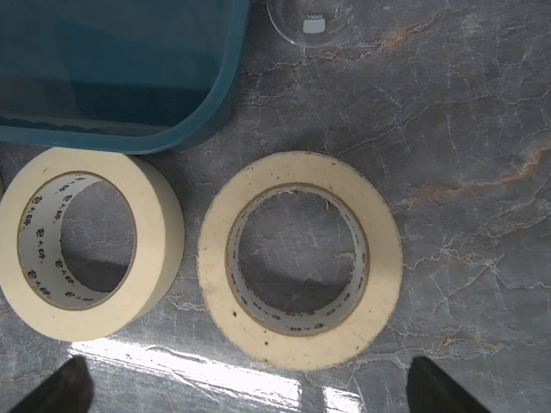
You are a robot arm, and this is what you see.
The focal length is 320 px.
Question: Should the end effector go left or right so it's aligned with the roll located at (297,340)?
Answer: right

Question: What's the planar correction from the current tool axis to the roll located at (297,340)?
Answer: 2.8 cm to the right, then 6.1 cm down

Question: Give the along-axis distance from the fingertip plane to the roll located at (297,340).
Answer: ~6.4 cm

